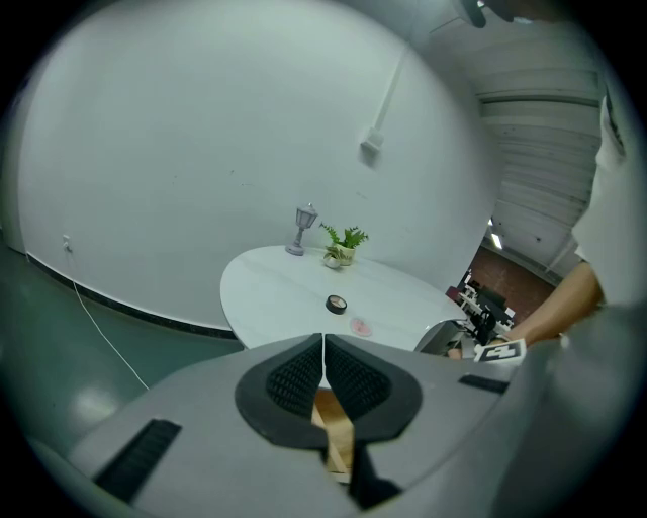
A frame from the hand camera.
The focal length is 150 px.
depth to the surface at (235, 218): 599 mm
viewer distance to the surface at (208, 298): 709 mm
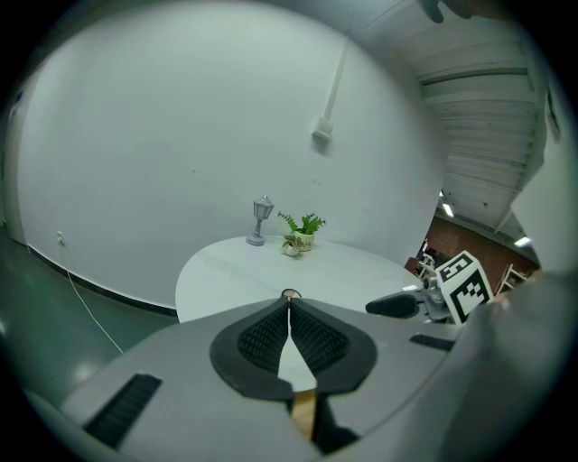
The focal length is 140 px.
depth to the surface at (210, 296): 245 mm
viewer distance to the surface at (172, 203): 519 mm
